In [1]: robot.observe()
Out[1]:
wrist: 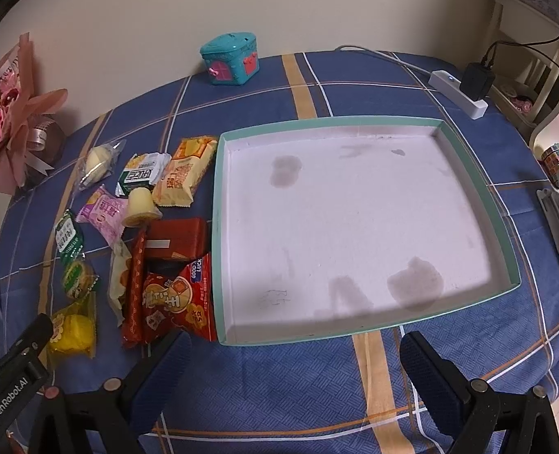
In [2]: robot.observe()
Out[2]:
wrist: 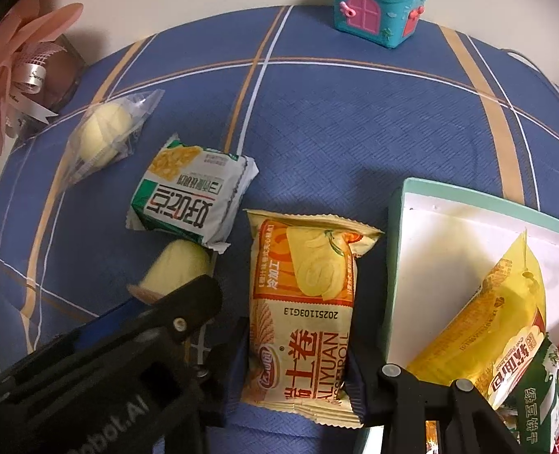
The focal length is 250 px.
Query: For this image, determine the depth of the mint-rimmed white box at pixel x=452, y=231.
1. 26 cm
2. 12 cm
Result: 2. 12 cm
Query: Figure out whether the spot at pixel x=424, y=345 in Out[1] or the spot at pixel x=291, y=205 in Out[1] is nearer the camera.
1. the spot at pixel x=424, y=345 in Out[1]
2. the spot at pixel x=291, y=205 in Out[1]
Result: 1. the spot at pixel x=424, y=345 in Out[1]
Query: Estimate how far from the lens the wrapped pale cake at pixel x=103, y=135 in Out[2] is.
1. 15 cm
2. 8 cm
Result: 1. 15 cm
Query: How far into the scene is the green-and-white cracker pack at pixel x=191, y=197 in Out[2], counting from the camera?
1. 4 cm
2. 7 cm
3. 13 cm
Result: 3. 13 cm
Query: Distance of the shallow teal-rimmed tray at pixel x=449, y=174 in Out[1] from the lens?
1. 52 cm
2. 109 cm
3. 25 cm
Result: 3. 25 cm
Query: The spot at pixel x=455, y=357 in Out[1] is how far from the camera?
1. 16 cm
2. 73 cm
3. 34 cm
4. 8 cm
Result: 1. 16 cm
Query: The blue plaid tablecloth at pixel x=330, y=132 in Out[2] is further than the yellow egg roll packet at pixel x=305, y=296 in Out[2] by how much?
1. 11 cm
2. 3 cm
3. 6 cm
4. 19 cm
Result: 3. 6 cm
